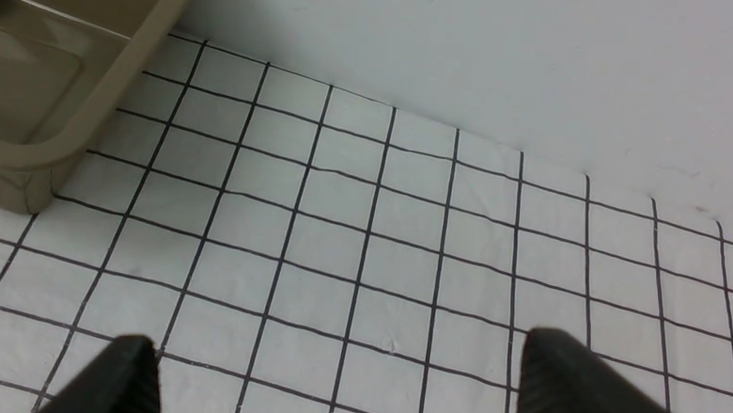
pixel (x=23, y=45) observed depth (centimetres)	57
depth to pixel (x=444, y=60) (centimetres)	58
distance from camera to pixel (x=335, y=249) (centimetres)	53
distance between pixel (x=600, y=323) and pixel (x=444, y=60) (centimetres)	20
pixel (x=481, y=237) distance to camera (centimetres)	56
